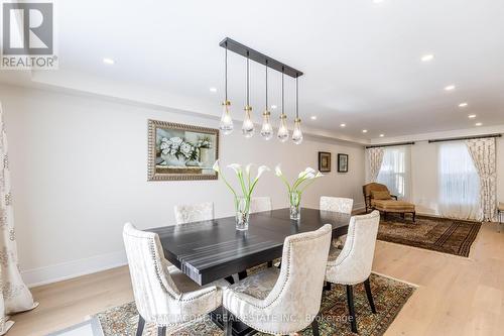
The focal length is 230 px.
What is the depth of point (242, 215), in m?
2.17
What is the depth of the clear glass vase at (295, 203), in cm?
266.0
